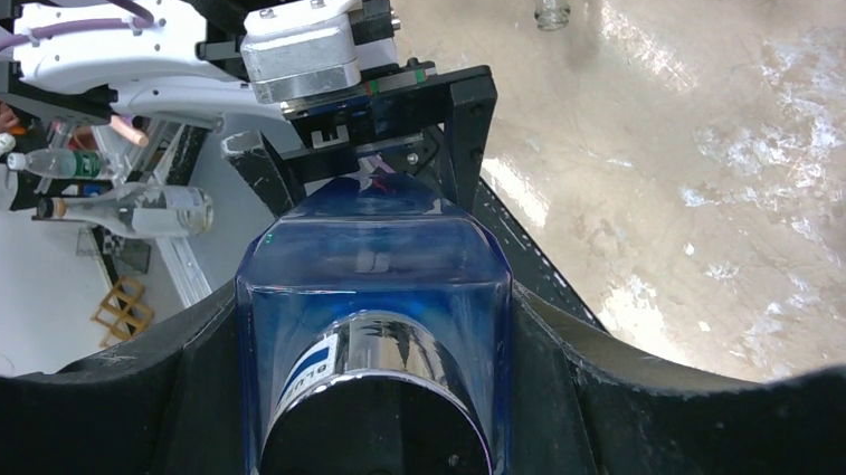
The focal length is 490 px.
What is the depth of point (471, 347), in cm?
11.6
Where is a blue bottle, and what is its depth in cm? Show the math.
Pixel: (373, 274)
Opposite edges: (241, 325), (509, 323)
Size in pixels = √((509 − 241)² + (325 − 323)²) = 268 px
True size ≈ 6.5 cm
Distance = focal length × true size ÷ size in pixels = 490 × 6.5 ÷ 268 = 11.9 cm
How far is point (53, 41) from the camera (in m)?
0.378
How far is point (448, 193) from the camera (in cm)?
29.4
